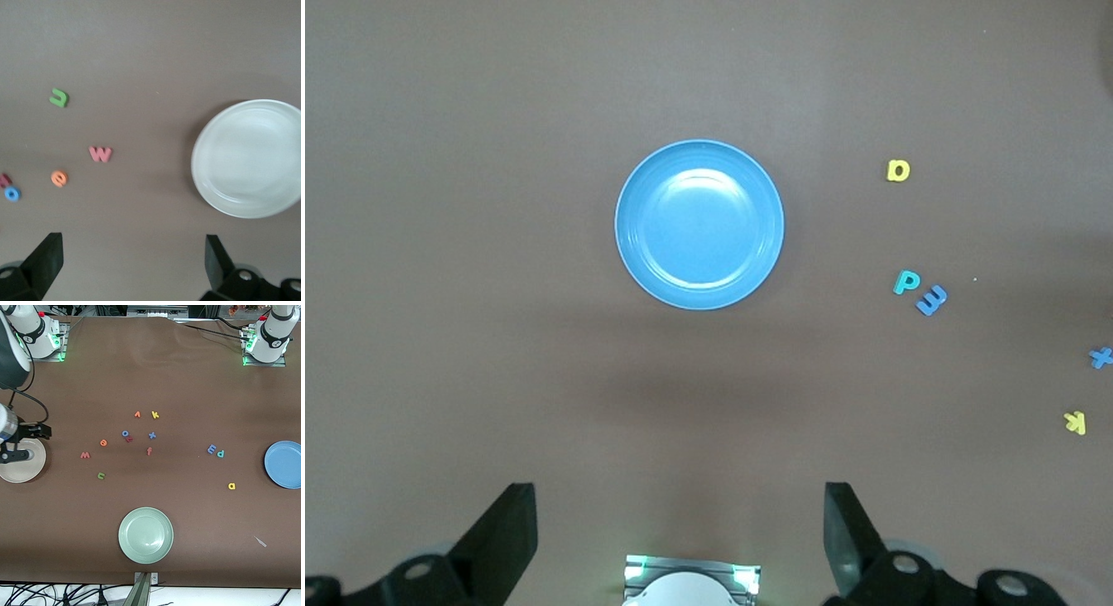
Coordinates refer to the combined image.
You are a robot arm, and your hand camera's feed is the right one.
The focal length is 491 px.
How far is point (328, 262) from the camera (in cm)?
59.7
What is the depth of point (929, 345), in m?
0.627
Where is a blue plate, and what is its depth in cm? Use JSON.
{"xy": [700, 227], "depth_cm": 58.6}
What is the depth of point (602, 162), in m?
0.574
